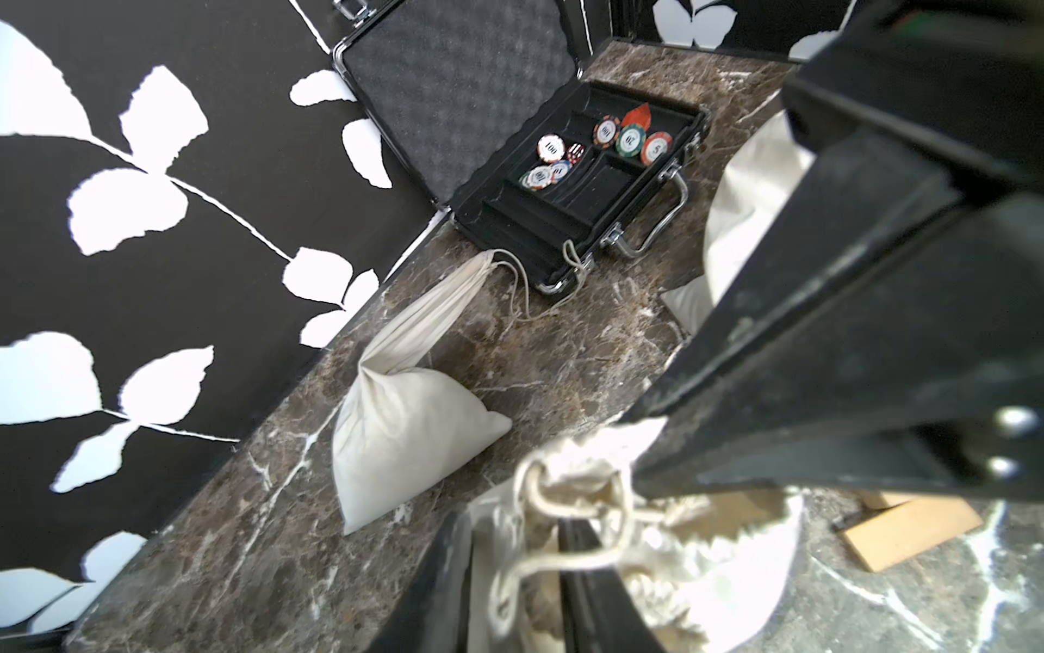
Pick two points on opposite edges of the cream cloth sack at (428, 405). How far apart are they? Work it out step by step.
Real span ≈ 13.6 cm
Edge pixels: (376, 335), (468, 459)
Apparent span = √((468 − 376)² + (459 − 335)²) = 154 px
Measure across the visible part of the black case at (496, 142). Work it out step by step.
Real span ≈ 28.9 cm
Edge pixels: (448, 207), (571, 43)
Apparent span = √((571 − 448)² + (207 − 43)²) = 205 px
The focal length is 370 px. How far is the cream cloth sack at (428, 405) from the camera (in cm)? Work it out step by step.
Depth = focal length × real span ÷ apparent span = 370 × 13.6 ÷ 154 = 32.7 cm
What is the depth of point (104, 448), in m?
0.412
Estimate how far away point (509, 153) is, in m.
0.528
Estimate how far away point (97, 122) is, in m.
0.306
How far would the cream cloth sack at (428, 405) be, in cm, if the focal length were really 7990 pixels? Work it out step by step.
Depth = focal length × real span ÷ apparent span = 7990 × 13.6 ÷ 154 = 705.6 cm
